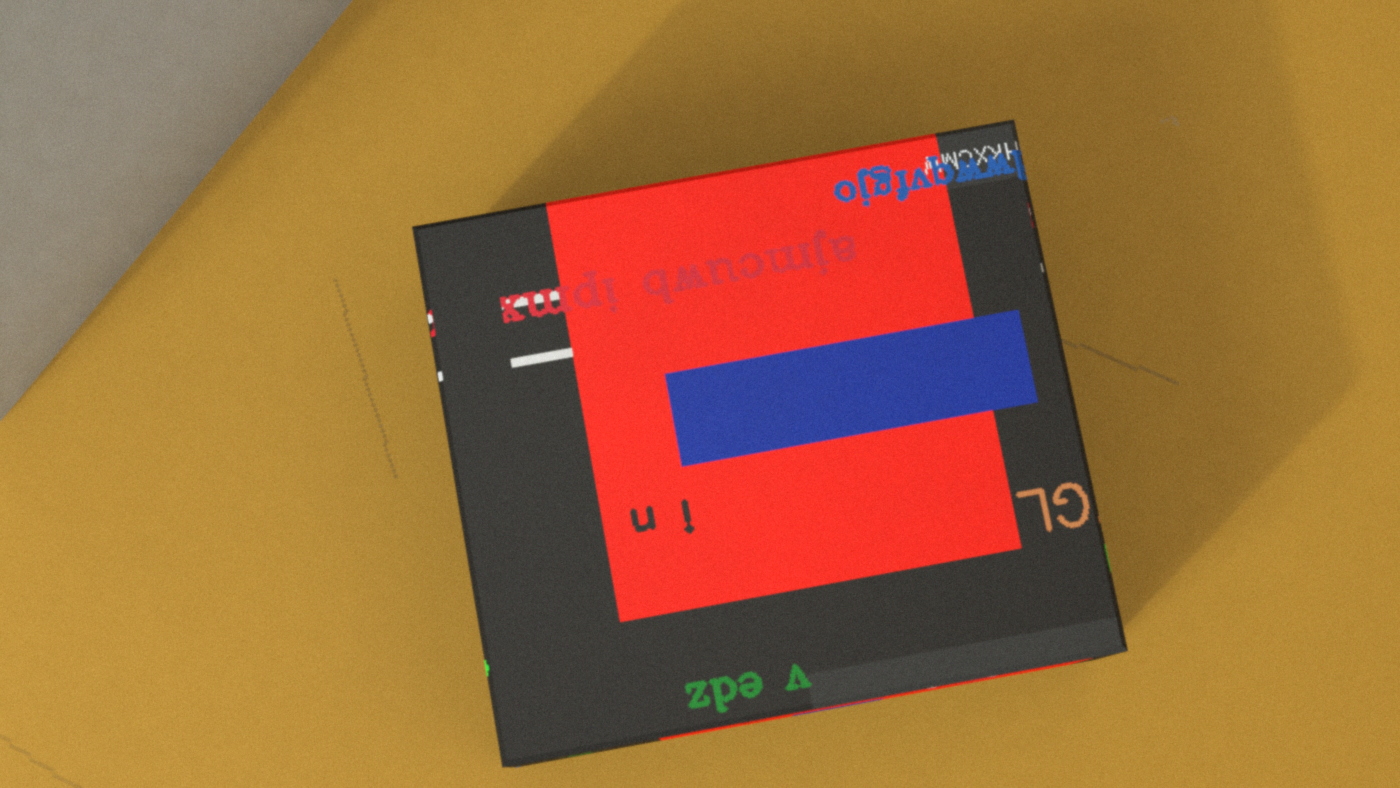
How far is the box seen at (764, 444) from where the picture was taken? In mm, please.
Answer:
302
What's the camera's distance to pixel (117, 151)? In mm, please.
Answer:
302
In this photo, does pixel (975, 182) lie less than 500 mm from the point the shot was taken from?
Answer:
yep
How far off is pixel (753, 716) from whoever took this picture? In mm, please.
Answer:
296
